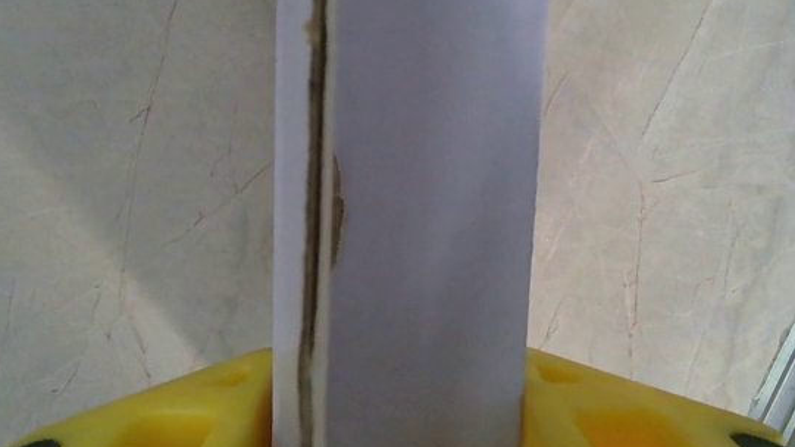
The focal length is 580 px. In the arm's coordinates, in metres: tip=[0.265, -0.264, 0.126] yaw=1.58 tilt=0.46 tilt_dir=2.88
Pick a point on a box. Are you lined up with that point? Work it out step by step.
Box: at (419, 102)
Where the gripper would land: (391, 379)
Offset right in the picture ≈ -0.001 m
Offset up in the picture ≈ 0.042 m
Picture right, in the arm's axes = (cos(yaw), sin(yaw)) = (cos(1.58), sin(1.58)) = (-0.009, 1.000)
Picture up, in the arm's axes = (-sin(yaw), cos(yaw)) = (-1.000, -0.009)
Move = offset right * picture right + offset up * picture up = -0.001 * (-0.009, 1.000) + 0.042 * (-1.000, -0.009) = (-0.042, -0.001) m
Target = tip + move = (0.265, -0.264) + (-0.042, -0.001) = (0.223, -0.265) m
Length of the move = sqrt((-0.042)^2 + (-0.001)^2) = 0.042 m
Lined up (within 0.02 m)? 0.042 >= 0.02, so no
